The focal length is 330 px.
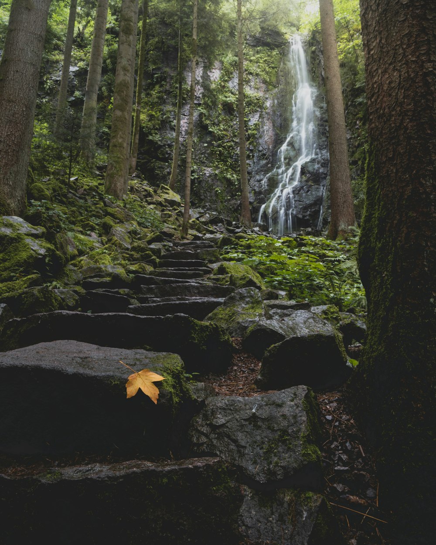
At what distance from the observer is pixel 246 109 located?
21297mm

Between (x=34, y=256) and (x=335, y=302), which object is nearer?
(x=34, y=256)

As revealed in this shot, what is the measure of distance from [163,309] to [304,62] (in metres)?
24.9

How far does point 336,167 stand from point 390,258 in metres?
8.05

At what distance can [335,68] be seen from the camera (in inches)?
378

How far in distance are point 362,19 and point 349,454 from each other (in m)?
2.57

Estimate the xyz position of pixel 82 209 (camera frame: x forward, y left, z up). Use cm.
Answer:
(736, 302, 141)

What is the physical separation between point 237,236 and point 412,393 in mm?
8140

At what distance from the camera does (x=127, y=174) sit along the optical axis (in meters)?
10.1

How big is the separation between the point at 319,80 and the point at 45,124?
17268mm

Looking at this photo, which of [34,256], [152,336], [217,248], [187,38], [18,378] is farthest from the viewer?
[187,38]

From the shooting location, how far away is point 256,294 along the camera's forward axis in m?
3.77

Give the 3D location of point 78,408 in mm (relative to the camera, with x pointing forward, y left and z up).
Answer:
(1596, 673, -659)

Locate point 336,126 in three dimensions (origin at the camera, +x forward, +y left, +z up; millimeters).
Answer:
(9266, -3334, 4093)

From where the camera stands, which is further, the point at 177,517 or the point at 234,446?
the point at 234,446

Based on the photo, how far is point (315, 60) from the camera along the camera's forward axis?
20.8 m

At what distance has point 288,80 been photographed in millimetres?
22328

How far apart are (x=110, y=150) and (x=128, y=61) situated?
2.98 metres

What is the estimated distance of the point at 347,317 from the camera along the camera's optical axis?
11.4 feet

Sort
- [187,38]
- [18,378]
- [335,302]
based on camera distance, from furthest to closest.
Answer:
[187,38], [335,302], [18,378]

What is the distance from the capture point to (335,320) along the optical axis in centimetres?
342

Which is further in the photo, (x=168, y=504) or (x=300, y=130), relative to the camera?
(x=300, y=130)

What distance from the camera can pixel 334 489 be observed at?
5.27ft
